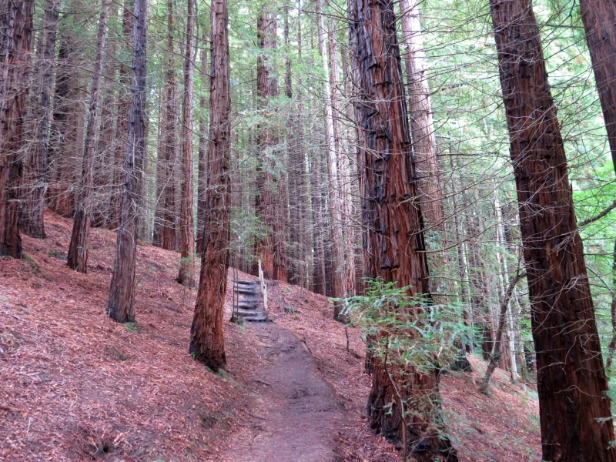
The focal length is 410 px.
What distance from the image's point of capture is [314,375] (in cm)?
877

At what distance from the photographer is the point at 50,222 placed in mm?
13617

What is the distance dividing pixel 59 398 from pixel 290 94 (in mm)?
13937

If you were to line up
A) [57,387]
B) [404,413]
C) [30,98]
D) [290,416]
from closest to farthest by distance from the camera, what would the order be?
[404,413] < [57,387] < [290,416] < [30,98]

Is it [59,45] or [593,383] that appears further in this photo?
[59,45]

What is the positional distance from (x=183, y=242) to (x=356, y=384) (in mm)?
7211

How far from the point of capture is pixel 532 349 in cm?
648

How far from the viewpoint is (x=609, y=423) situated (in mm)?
4820

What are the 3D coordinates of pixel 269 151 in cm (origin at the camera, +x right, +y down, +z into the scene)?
(-114, -234, 1198)

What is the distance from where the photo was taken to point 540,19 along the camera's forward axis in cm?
780

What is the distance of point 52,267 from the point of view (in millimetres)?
9531

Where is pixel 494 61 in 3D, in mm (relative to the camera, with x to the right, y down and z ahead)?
(3305, -3005, 7238)

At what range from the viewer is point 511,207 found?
615 centimetres

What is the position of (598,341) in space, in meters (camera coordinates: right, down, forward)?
(3.52, 1.34, 4.95)

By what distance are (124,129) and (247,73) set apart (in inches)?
348

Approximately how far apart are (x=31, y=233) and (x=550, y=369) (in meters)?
12.6

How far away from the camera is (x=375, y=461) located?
4.77 m

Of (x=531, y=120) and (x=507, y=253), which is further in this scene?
(x=507, y=253)

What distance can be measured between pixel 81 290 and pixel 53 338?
10.9 feet

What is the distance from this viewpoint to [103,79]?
1059 cm

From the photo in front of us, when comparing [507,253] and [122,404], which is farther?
[507,253]

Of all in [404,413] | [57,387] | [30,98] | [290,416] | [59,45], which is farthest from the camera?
[59,45]

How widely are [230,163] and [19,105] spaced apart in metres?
4.94
